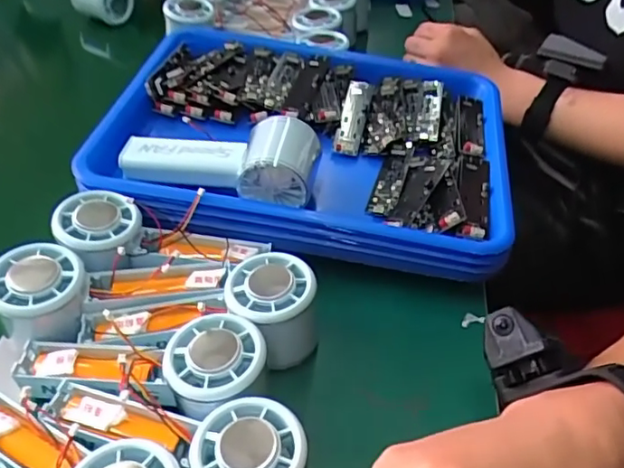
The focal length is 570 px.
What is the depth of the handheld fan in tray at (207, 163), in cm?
44.6
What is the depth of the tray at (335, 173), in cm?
49.5
